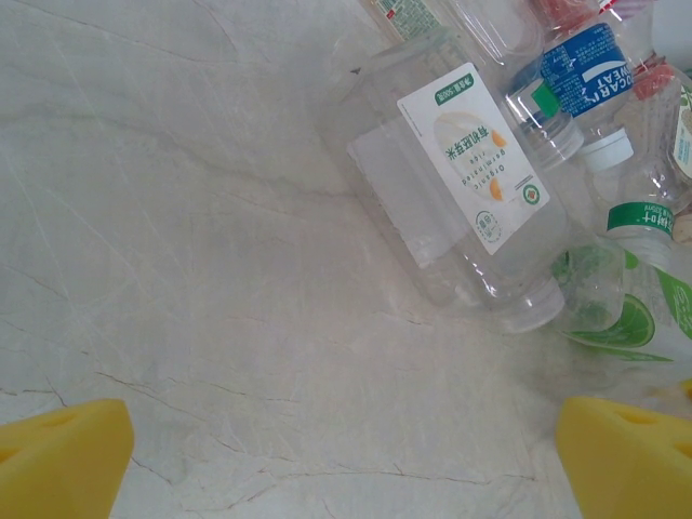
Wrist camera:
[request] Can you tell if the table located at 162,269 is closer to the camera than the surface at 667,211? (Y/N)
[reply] Y
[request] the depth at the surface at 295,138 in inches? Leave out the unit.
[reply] 9.0
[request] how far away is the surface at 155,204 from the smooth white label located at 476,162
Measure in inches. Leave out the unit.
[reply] 6.1
